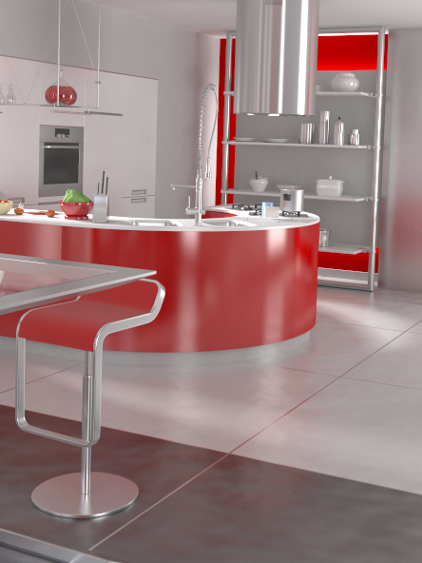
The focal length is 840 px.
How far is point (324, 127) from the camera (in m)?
8.310
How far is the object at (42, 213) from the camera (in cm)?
592.2
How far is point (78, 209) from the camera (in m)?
5.560
